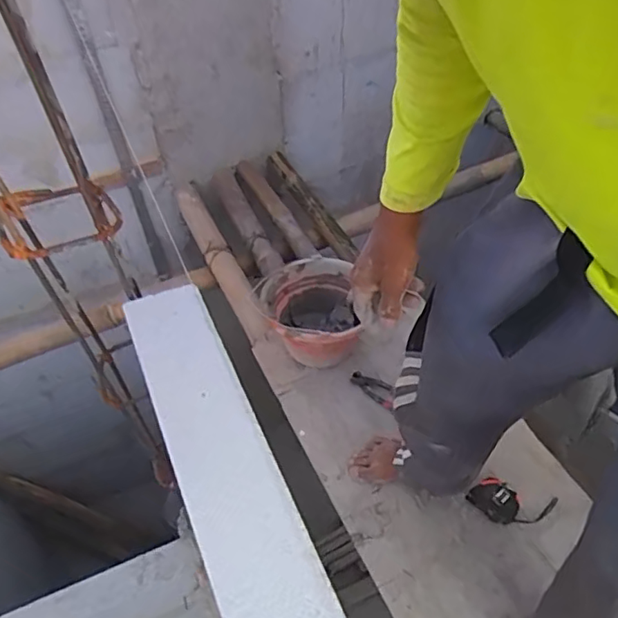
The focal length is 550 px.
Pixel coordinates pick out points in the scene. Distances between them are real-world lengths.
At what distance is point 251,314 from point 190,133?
1.851ft

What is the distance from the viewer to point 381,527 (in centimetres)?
105.9

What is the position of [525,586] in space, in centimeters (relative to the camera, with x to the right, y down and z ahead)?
(38.8, 49.8, 99.3)

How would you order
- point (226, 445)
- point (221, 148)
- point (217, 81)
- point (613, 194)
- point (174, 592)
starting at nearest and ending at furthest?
point (613, 194), point (226, 445), point (174, 592), point (217, 81), point (221, 148)

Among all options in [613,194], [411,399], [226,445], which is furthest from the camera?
[411,399]

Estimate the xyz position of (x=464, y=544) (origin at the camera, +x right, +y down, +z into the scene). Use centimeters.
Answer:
(29.2, 44.1, 103.6)

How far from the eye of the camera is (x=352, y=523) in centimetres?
106.3

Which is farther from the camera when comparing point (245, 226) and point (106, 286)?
point (106, 286)

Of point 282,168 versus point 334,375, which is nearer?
point 334,375

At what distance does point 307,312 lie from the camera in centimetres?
131.4

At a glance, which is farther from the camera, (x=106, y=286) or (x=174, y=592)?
(x=106, y=286)

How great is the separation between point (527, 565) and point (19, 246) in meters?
0.995

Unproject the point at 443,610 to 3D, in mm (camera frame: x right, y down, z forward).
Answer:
(235, 528, 969)

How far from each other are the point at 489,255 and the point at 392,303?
10.8 cm

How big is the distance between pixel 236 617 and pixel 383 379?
2.949ft

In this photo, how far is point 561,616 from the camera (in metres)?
0.687

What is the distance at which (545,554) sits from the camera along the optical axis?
1.023 meters

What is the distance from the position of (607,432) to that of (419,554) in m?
0.596

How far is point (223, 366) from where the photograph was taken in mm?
488

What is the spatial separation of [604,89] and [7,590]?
104.55 inches

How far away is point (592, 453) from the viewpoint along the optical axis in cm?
137.5

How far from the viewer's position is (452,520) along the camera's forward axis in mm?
1067

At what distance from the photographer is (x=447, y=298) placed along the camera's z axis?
1.988 ft
